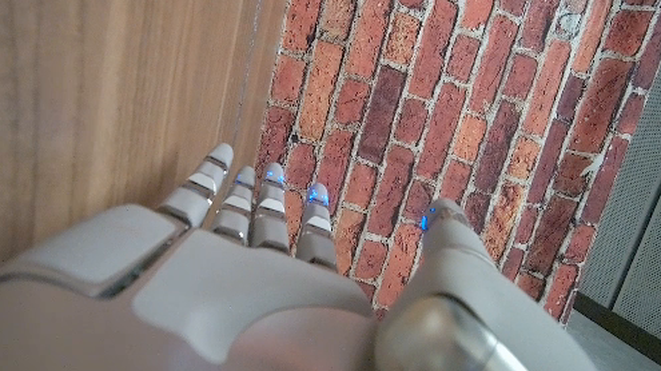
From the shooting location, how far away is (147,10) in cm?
12.6

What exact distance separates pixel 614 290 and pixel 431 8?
55.56 inches

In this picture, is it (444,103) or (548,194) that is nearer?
(444,103)

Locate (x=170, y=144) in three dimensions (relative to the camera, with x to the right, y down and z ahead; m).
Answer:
(-0.105, -0.025, 0.183)

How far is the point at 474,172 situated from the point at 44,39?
75.2cm

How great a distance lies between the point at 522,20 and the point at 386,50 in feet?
0.954

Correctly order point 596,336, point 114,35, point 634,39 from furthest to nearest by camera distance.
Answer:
1. point 596,336
2. point 634,39
3. point 114,35

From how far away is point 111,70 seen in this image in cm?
11.1

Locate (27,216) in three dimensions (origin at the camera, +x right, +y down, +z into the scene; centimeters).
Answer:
(-9.9, 1.0, 8.7)

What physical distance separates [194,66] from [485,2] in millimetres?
663

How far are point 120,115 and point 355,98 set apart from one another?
555 mm

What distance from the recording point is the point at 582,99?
726mm

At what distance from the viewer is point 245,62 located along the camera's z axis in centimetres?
33.5

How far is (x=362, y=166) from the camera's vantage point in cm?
67.2

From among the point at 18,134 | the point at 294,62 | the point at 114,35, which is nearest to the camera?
the point at 18,134

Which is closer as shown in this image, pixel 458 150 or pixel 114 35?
pixel 114 35

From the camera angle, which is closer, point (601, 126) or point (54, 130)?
point (54, 130)

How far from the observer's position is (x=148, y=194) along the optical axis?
0.168m

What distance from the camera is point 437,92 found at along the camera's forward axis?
0.661 metres

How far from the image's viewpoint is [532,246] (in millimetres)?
782

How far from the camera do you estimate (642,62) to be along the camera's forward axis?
69.2 cm

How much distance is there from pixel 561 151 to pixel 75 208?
898 mm

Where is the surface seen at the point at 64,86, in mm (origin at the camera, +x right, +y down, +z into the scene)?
(-90, -31, 90)
